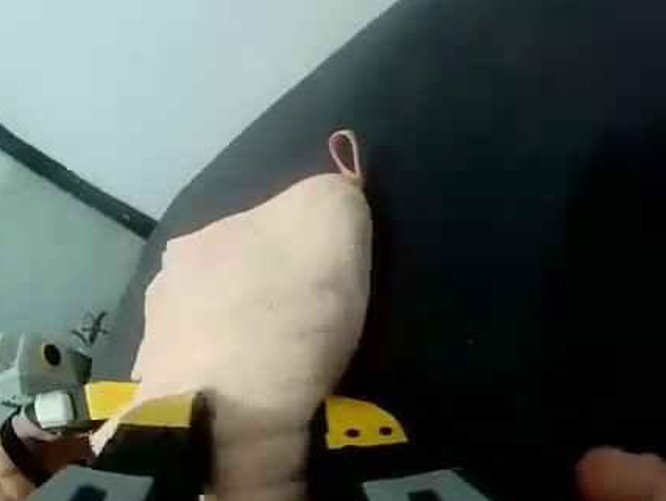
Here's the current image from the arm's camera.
1. From where the camera stands, is point x=345, y=429 or point x=320, y=85 closer?
A: point x=345, y=429 B: point x=320, y=85
A
2. depth from camera for point x=404, y=19
A: 1041 mm B: 511 mm C: 251 mm
C
3. Which is the far one, point x=123, y=231 or point x=326, y=194?
A: point x=326, y=194 B: point x=123, y=231
B
4. I'd like to know the distance between point x=123, y=231 and point x=269, y=86.
A: 639 mm B: 453 mm C: 901 mm
A
5. If I'm looking through this camera, how far away is point x=269, y=86?
A: 671 mm B: 435 mm
B
6. Looking at this photo, what's the depth of point x=56, y=13?
A: 520 mm B: 279 mm
B
